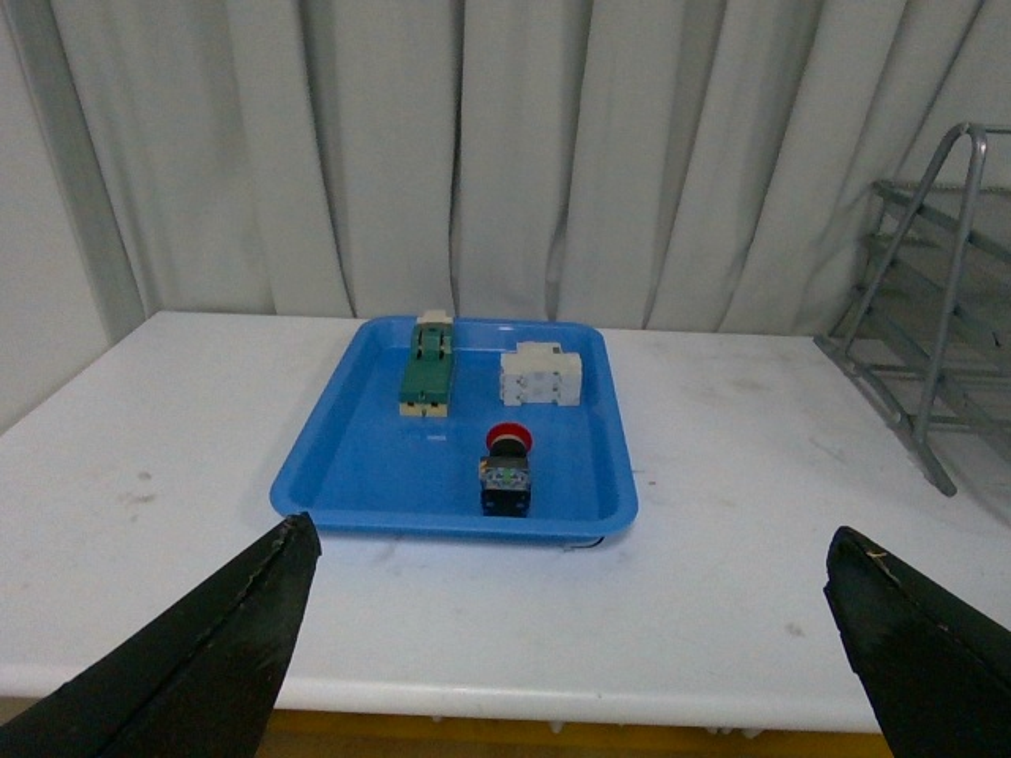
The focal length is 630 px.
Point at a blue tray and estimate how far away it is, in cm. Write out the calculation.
Location: (367, 466)
Edge pixels: (306, 422), (622, 435)
Size in pixels = √((622 - 306)² + (435 - 422)²) = 316 px
Real size ≈ 26.1 cm
Distance from the camera = focal length · real size / size in pixels = 630 · 26.1 / 316 = 52.0 cm
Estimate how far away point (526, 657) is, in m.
0.38
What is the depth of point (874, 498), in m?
0.51
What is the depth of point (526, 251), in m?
0.69
